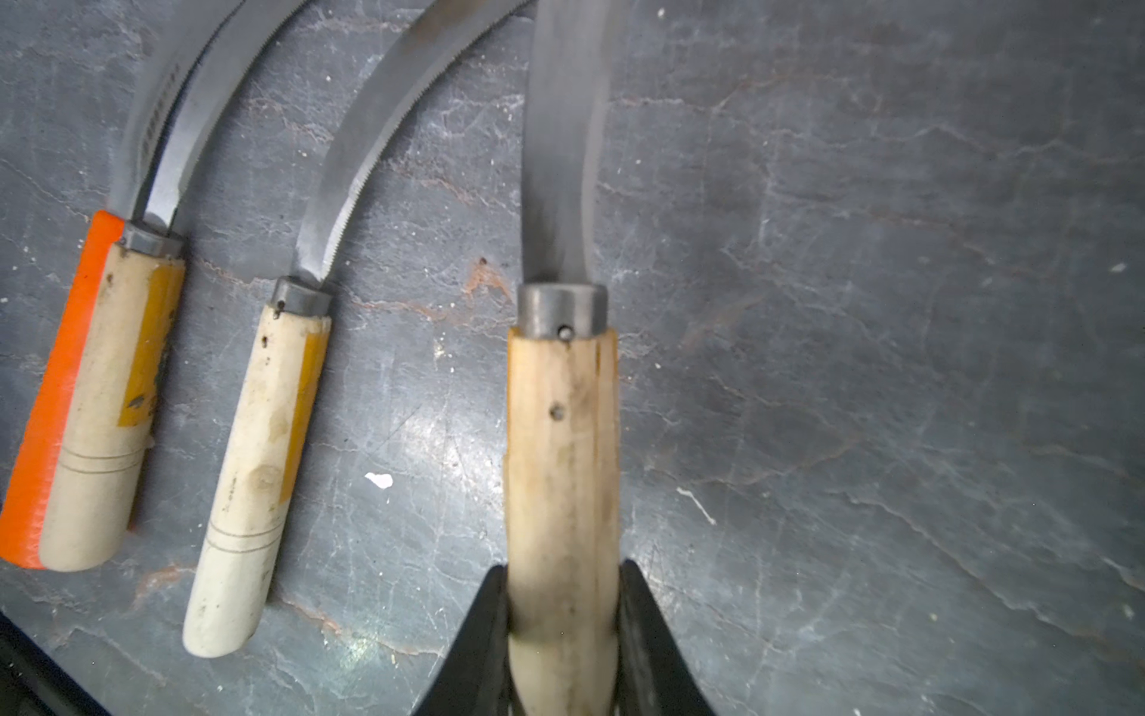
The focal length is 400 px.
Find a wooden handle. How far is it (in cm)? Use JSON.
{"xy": [562, 456], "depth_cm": 6.8}
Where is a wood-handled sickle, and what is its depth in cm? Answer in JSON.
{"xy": [284, 369], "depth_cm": 13.7}
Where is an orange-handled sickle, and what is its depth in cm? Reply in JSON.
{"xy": [113, 351], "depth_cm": 15.0}
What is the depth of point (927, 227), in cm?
11.1
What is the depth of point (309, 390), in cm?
14.5
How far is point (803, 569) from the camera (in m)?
0.126
